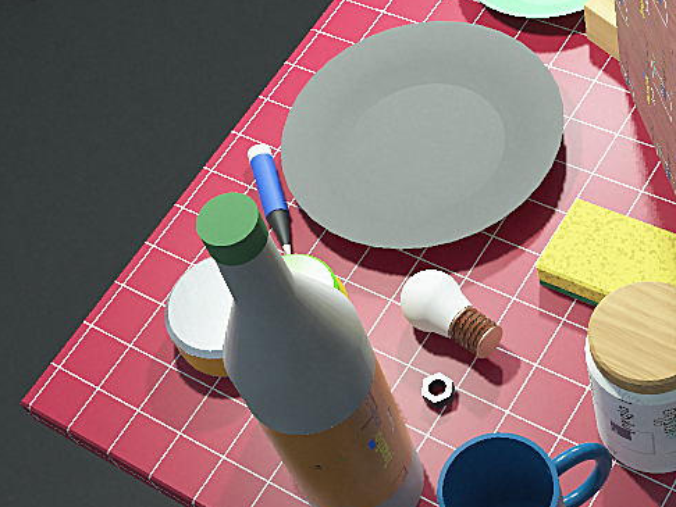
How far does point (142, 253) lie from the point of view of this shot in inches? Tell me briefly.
The z-distance from the camera to point (142, 253) is 39.7 inches.
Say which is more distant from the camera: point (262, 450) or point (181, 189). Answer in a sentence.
Between point (181, 189) and point (262, 450), the one that lies farther from the camera is point (181, 189).
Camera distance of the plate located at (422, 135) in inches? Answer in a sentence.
Looking through the camera, the plate located at (422, 135) is about 39.5 inches away.
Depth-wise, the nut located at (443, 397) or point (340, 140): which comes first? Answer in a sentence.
Comparing how far the nut located at (443, 397) and point (340, 140) are from the camera, the nearer is the nut located at (443, 397).
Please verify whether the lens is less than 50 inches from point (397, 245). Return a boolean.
true
